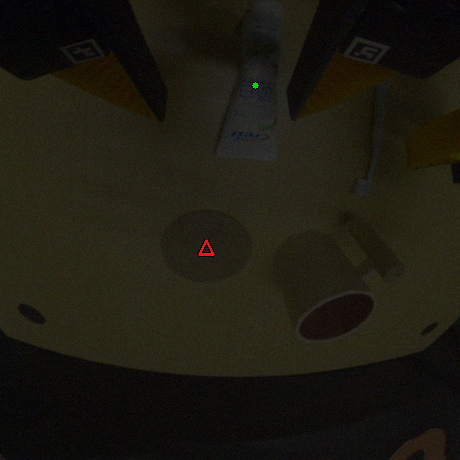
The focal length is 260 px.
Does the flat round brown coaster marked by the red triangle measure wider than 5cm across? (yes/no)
yes
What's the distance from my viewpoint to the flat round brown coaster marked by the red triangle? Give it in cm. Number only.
24.0
